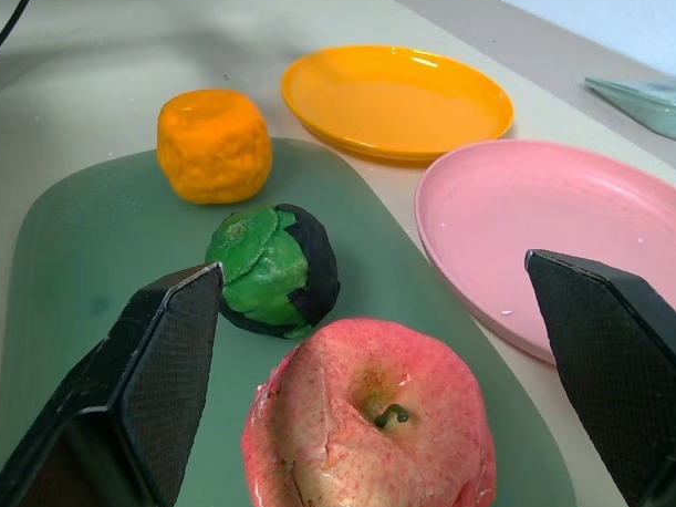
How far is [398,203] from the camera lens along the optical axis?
0.978ft

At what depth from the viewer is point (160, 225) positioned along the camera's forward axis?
10.35 inches

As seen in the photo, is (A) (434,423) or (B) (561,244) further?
(B) (561,244)

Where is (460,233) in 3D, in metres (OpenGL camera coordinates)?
(0.077, 0.013, -0.273)

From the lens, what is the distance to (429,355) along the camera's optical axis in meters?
0.138

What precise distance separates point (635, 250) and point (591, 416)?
0.814ft

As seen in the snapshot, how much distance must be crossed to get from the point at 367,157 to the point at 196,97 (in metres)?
0.133

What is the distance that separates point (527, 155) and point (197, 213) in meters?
0.243

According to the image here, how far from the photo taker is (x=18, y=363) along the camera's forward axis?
194mm

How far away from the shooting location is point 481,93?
0.414 m

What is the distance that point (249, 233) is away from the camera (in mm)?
185

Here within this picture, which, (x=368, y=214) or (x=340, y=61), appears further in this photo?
(x=340, y=61)

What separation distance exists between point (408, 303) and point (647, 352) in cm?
16.9

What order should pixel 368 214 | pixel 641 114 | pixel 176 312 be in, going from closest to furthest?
pixel 176 312 → pixel 368 214 → pixel 641 114

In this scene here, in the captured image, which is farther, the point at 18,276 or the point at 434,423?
the point at 18,276

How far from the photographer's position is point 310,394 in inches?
4.76

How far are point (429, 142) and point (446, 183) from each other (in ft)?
0.197

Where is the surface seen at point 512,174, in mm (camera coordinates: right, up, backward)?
(130, 59, -325)

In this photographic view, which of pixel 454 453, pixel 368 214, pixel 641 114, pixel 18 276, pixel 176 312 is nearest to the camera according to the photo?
pixel 176 312

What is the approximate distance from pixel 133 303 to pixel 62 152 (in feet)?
0.996

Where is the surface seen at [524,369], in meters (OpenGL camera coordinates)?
(0.090, -0.056, -0.210)

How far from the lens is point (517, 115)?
41.7 centimetres

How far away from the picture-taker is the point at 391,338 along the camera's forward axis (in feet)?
0.456
